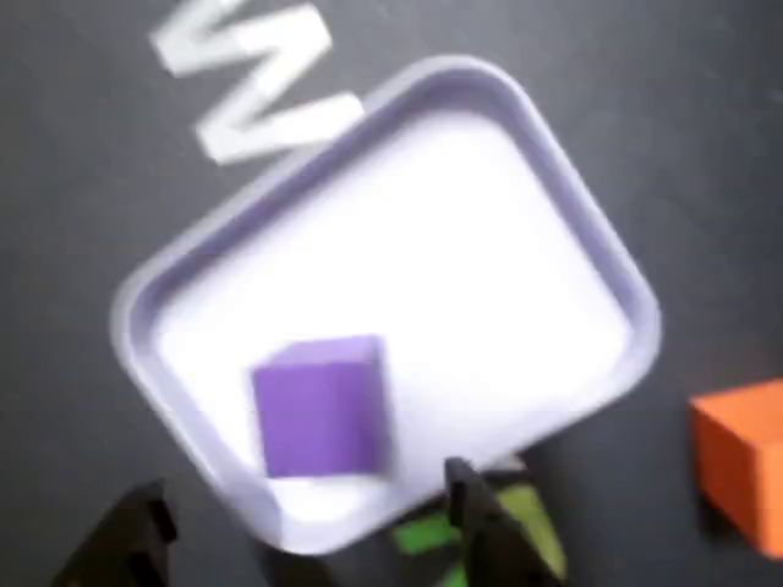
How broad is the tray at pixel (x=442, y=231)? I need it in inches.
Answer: Around 4.7 inches across.
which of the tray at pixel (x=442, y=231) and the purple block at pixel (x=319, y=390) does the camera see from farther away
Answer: It would be the tray.
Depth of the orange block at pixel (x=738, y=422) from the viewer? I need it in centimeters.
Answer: Its depth is about 9.6 centimeters.
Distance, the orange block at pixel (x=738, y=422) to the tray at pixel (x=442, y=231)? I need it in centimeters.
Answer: About 8.2 centimeters, straight-line.
